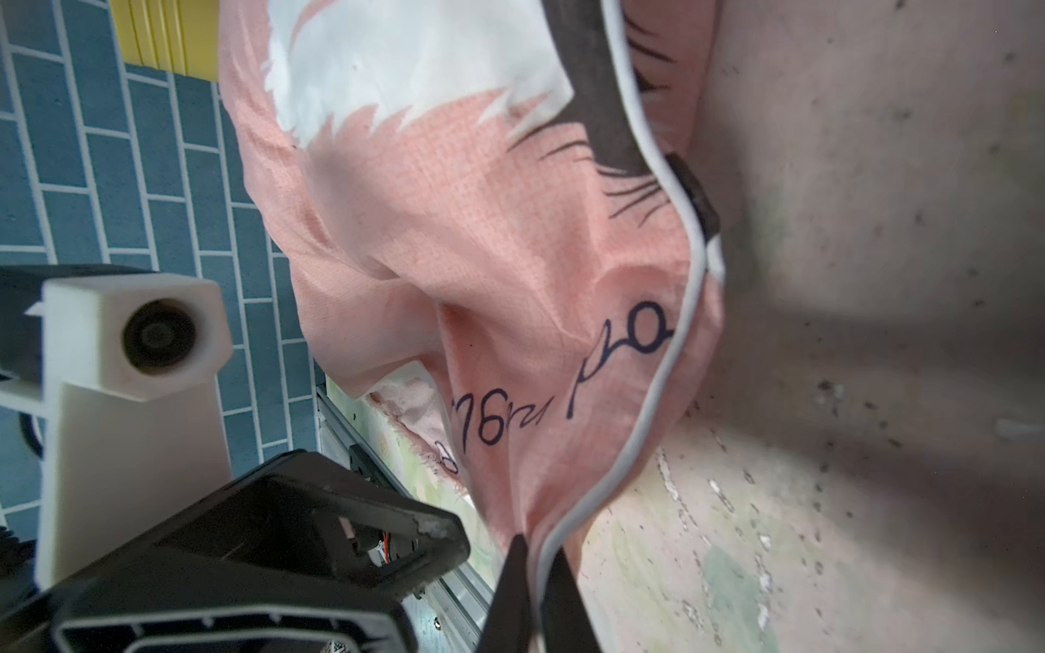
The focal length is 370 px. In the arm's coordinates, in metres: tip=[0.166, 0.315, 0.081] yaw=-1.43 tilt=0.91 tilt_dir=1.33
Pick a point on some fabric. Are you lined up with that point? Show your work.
Fabric: at (495, 234)
Where the gripper would land if lowered straight down: (670, 458)
Error right in the picture ≈ -0.029 m
Error up in the picture ≈ 0.076 m
Picture right, in the arm's axes = (cos(yaw), sin(yaw)) = (cos(-1.43), sin(-1.43)) = (0.140, -0.990)
Picture up, in the arm's axes = (-sin(yaw), cos(yaw)) = (0.990, 0.140)
Move = error right × picture right + error up × picture up = -0.029 × (0.140, -0.990) + 0.076 × (0.990, 0.140) = (0.071, 0.039) m
Target = tip + move = (0.166, 0.315) + (0.071, 0.039) = (0.237, 0.354) m
Length of the move = √(0.071² + 0.039²) = 0.081 m
Lined up (within 0.02 m)? 0.081 ≥ 0.02, so no
